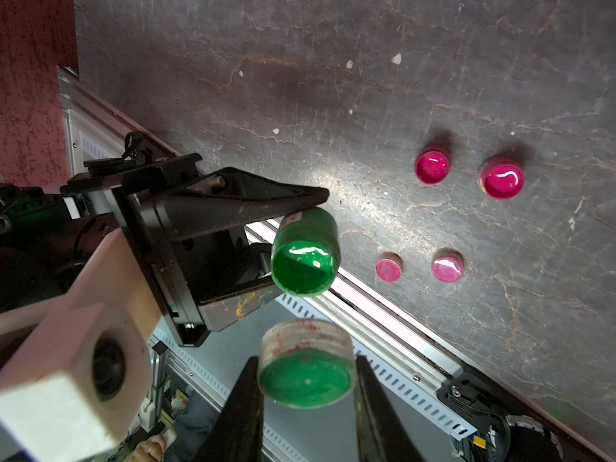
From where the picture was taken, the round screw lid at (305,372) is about 8.1 cm away.
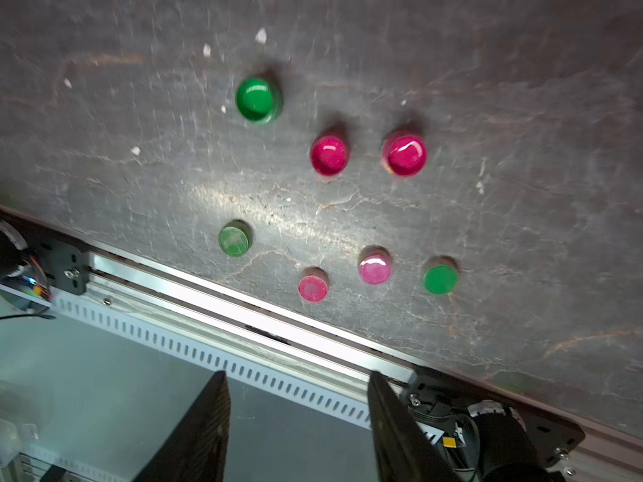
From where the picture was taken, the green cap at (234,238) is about 27.2 cm away.
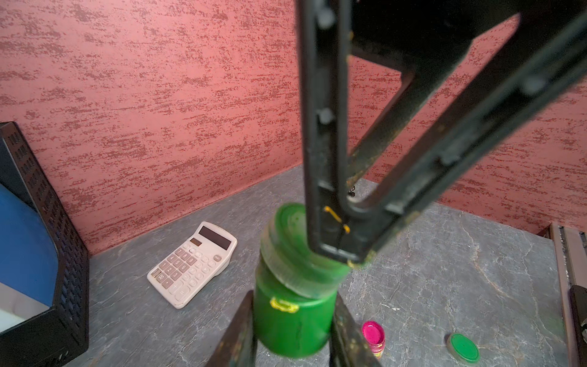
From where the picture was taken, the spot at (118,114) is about 45.2 cm away.
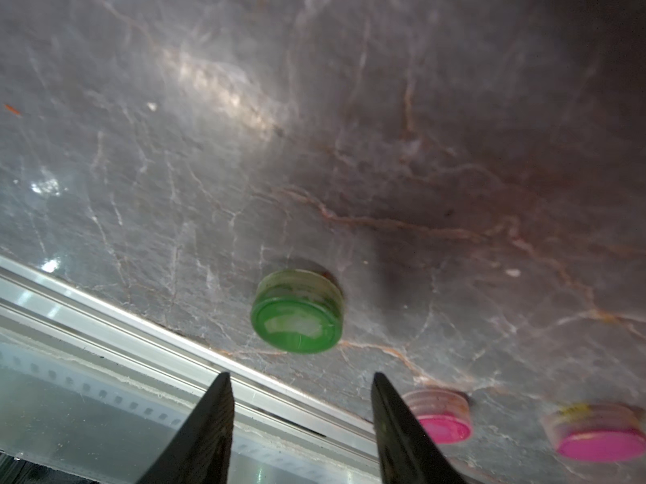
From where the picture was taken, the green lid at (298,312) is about 9.2 cm away.
